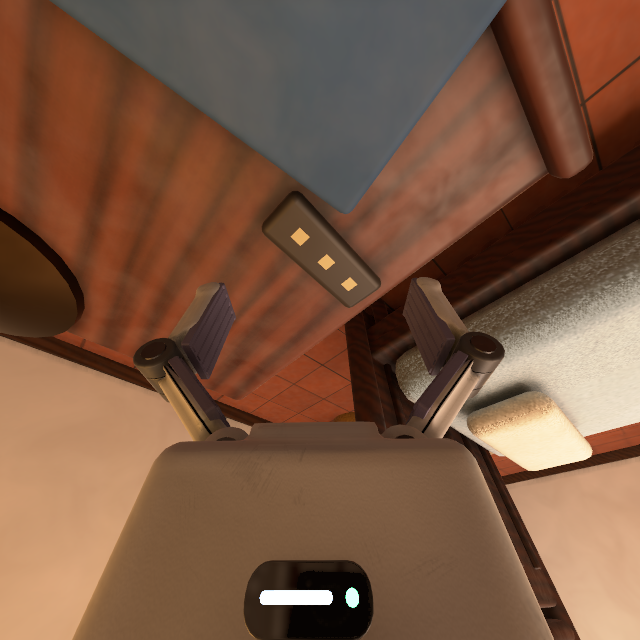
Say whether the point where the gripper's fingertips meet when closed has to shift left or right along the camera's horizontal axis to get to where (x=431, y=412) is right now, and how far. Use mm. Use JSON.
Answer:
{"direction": "right", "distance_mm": 35}

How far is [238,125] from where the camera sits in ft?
0.53

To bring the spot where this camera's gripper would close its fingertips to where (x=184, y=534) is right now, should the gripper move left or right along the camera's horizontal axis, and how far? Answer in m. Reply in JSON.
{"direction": "left", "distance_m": 0.023}

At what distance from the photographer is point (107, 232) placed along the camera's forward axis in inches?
9.31

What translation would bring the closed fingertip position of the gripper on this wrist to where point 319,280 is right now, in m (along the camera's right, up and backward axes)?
(0.000, 0.028, -0.117)

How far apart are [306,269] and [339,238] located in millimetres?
44

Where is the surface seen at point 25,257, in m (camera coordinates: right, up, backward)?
(-0.282, 0.060, -0.236)

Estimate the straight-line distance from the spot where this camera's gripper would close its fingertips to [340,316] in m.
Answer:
0.17

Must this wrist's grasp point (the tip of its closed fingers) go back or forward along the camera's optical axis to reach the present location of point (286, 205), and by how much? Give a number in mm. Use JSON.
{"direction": "forward", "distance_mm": 69}

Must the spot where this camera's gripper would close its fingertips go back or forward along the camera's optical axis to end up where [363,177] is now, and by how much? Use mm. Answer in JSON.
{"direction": "forward", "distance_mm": 46}

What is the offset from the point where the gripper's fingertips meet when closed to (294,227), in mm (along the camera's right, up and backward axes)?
(-21, 69, -80)

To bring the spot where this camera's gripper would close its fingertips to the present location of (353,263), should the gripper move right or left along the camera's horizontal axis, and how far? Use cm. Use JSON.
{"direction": "right", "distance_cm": 3.4}

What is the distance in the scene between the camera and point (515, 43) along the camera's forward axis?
14.5 centimetres

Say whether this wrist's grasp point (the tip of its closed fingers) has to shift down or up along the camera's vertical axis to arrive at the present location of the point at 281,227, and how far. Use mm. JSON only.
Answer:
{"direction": "up", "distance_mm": 69}

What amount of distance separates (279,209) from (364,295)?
120mm

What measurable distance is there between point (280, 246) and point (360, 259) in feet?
0.26

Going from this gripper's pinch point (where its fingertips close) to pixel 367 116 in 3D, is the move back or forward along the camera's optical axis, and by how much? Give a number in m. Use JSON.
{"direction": "forward", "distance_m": 0.023}

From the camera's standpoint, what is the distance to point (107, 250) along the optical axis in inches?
9.79

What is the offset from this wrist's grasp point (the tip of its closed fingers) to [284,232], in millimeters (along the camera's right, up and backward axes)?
(-31, 65, -83)

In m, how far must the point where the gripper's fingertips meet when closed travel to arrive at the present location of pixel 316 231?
0.11
